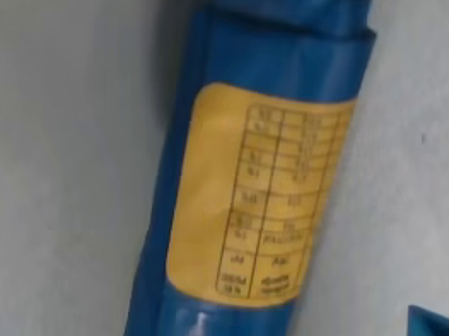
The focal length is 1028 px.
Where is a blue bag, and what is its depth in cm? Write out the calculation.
Location: (234, 253)
Endpoints: (144, 244), (302, 283)
Size in the image = √((302 − 144)² + (283 − 244)²) = 163 px
Physical size ≈ 3.8 cm
Depth = focal length × physical size ÷ size in the image = 1028 × 3.8 ÷ 163 = 24.0 cm
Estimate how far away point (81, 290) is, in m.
0.27
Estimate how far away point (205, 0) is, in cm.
23.1
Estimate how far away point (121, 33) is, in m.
0.24
